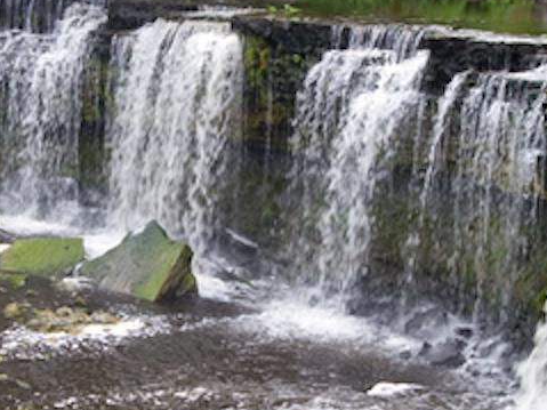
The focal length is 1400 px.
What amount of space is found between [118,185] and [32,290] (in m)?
3.54

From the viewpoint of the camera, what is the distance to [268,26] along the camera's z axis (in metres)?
18.1

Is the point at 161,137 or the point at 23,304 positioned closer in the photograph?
the point at 23,304

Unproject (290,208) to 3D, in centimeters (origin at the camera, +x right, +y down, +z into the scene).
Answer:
(20, 4, 1759)

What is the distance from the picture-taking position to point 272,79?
59.1 feet

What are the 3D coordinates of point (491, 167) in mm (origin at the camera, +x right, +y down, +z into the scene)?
(2322, -407, 15413)

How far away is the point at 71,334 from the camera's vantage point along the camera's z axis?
571 inches

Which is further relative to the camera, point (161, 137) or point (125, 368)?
point (161, 137)

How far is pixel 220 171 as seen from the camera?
18338mm

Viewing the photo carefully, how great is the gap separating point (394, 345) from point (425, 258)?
147 cm

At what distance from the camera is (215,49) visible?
60.3ft

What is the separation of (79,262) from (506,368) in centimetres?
568

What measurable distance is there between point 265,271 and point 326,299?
3.94ft

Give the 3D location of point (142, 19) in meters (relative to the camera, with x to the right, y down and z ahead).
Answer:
(-1.87, -2.63, 19.82)

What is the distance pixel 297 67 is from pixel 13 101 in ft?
16.4

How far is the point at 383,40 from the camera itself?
56.6ft

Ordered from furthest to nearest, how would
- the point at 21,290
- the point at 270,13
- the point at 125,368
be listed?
the point at 270,13, the point at 21,290, the point at 125,368

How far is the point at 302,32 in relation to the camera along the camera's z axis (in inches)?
703

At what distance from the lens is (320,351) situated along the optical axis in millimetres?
14507

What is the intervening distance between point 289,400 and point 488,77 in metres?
4.76

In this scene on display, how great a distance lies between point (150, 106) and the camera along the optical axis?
19071 millimetres

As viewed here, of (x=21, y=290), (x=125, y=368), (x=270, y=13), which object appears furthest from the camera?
(x=270, y=13)
